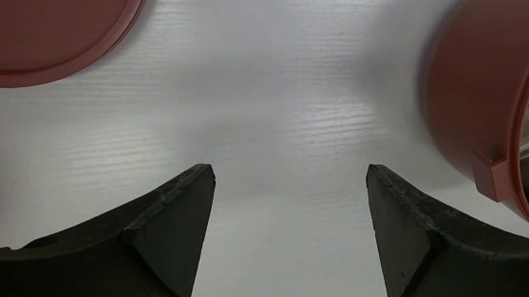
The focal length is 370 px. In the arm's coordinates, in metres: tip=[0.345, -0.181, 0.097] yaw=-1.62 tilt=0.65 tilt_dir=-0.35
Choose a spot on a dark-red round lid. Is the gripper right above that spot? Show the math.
Dark-red round lid: pixel (57, 29)
Going straight down, the gripper lands at: (263, 120)
Gap right in the image ≈ -0.102 m
Gap up in the image ≈ 0.056 m
Image right, in the arm's axes = (cos(yaw), sin(yaw)) = (cos(-1.62), sin(-1.62)) = (-0.049, -0.999)
Image up, in the arm's axes = (-sin(yaw), cos(yaw)) = (0.999, -0.049)
Move = gap right × image right + gap up × image up = -0.102 × (-0.049, -0.999) + 0.056 × (0.999, -0.049) = (0.061, 0.099) m
New position = tip + move = (0.345, -0.181) + (0.061, 0.099) = (0.406, -0.082) m
Distance to move = √(0.061² + 0.099²) = 0.116 m
Lined up (within 0.02 m)? 0.116 ≥ 0.02, so no
